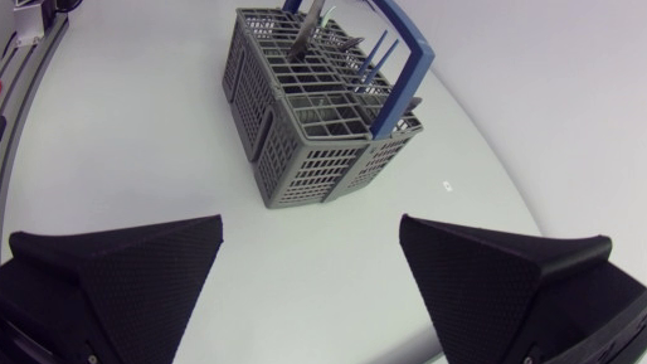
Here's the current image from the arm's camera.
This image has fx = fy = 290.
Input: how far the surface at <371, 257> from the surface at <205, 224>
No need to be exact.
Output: Approximately 259 mm
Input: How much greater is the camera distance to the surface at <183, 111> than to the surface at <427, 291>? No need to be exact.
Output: Approximately 240 mm
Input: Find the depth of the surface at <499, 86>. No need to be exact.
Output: Approximately 576 mm
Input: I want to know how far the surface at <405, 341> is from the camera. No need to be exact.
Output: Approximately 272 mm
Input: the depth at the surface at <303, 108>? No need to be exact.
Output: Approximately 228 mm
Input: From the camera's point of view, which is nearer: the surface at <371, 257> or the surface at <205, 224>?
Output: The surface at <205, 224>
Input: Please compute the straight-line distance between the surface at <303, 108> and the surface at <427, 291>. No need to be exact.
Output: Approximately 181 mm
